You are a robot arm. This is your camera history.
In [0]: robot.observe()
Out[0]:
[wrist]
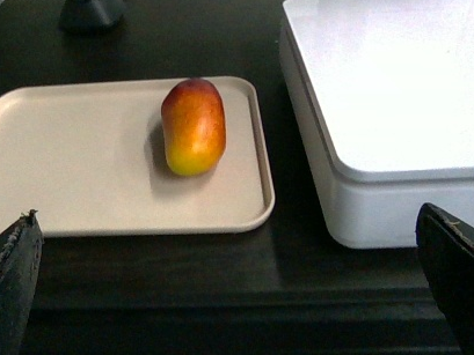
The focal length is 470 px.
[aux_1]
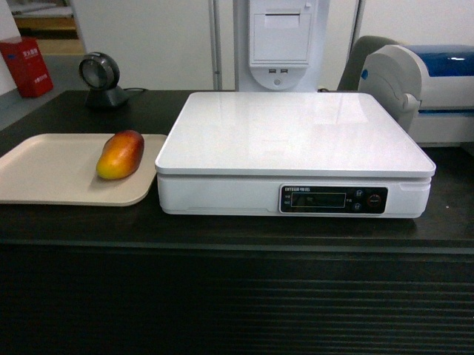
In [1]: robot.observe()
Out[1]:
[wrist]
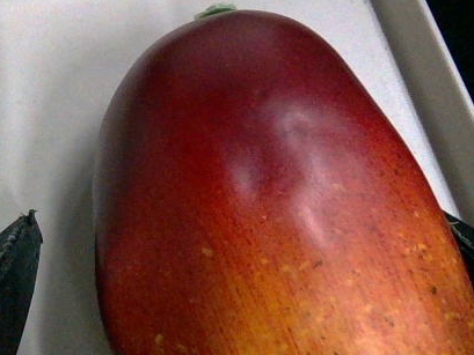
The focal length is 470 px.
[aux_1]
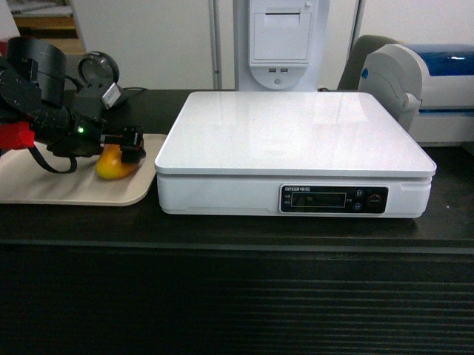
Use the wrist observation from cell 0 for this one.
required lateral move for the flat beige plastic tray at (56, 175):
Left.
